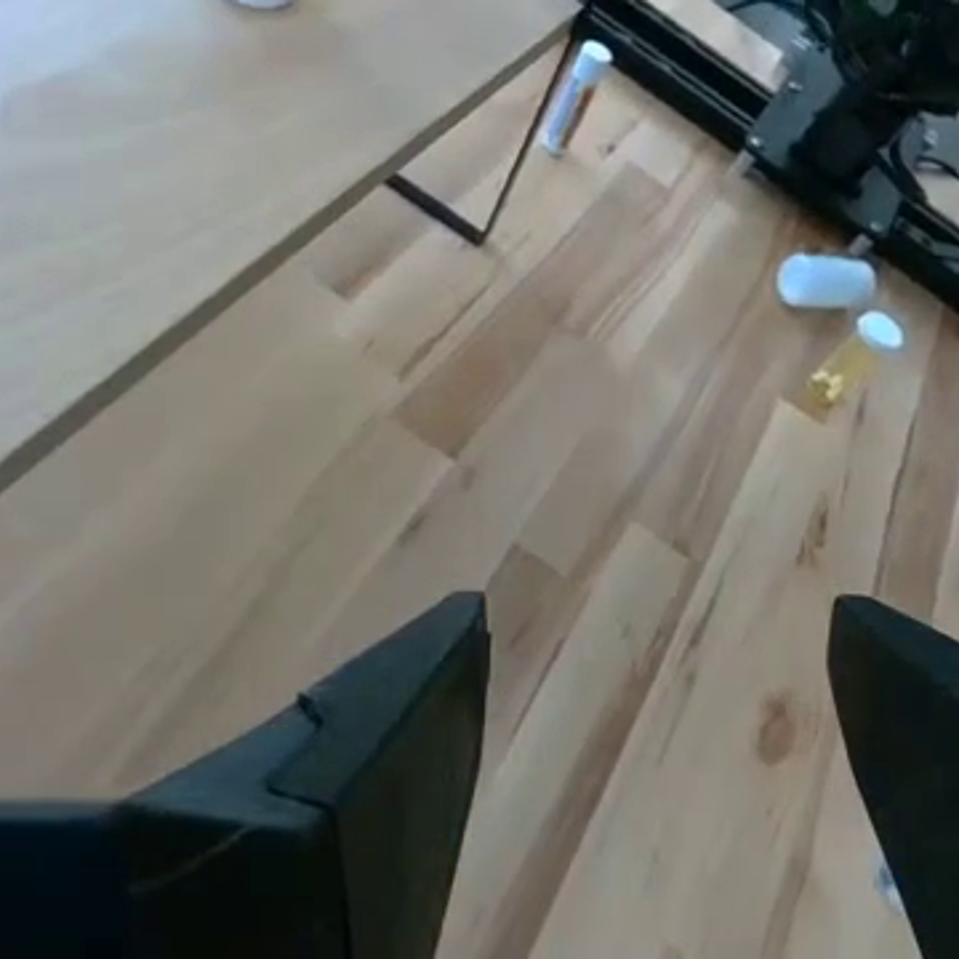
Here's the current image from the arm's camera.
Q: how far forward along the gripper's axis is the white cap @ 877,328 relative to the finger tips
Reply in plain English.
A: Approximately 40.9 cm.
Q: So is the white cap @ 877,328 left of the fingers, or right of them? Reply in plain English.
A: It's right for the white cap @ 877,328.
